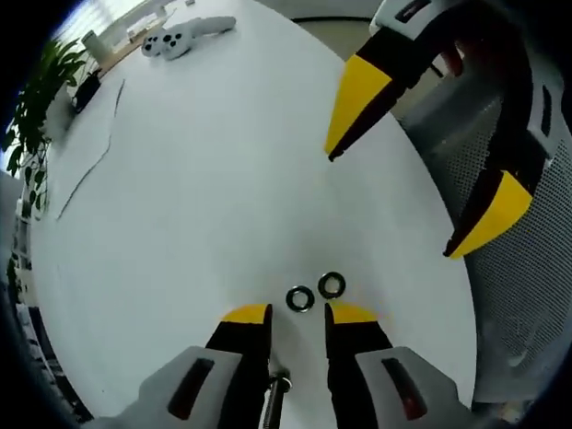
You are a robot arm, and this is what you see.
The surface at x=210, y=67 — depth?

The camera is 18 centimeters from the surface at x=210, y=67.

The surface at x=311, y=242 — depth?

The camera is 13 centimeters from the surface at x=311, y=242.

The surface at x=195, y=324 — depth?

The camera is 13 centimeters from the surface at x=195, y=324.

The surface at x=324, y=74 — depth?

The camera is 17 centimeters from the surface at x=324, y=74.

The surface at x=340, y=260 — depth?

The camera is 13 centimeters from the surface at x=340, y=260.

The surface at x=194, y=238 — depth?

The camera is 14 centimeters from the surface at x=194, y=238.

